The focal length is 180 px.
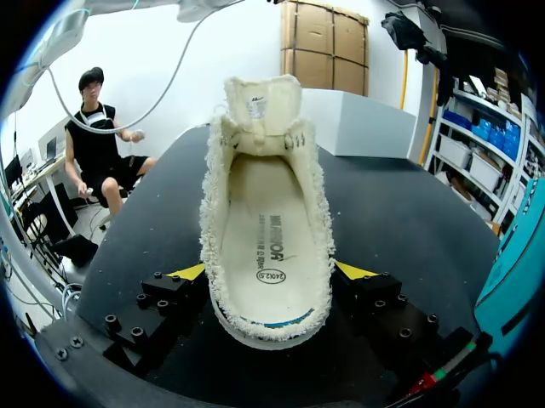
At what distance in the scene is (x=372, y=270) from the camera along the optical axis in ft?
0.43

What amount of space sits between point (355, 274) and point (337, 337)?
5.0cm

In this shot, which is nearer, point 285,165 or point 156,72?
point 285,165

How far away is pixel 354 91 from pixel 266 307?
172.2 centimetres

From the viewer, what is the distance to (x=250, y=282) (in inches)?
3.80

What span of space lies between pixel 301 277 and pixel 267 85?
18.2 centimetres

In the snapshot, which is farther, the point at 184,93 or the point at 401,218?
the point at 184,93

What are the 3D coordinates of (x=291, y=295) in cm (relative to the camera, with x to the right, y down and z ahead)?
(1.0, 5.2, 9.0)

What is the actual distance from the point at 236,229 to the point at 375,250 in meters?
0.13

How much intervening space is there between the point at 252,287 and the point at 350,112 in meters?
0.36

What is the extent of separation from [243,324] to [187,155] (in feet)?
1.18

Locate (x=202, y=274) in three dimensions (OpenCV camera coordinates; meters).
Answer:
(-0.040, 0.041, 0.090)

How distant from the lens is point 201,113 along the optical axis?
1267mm

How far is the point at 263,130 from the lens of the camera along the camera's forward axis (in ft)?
0.54

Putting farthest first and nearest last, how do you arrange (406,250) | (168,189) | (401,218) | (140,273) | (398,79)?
(398,79) → (168,189) → (401,218) → (406,250) → (140,273)

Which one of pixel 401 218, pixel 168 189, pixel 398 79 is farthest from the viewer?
pixel 398 79

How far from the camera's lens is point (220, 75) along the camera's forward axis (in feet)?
3.68

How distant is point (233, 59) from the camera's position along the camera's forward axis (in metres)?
1.07

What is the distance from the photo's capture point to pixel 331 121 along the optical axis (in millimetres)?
348

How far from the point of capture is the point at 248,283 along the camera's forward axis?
9.6 cm

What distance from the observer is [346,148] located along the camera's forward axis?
1.196 ft

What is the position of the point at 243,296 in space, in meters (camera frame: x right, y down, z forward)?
(-0.016, 0.052, 0.088)

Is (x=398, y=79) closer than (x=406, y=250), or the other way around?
(x=406, y=250)
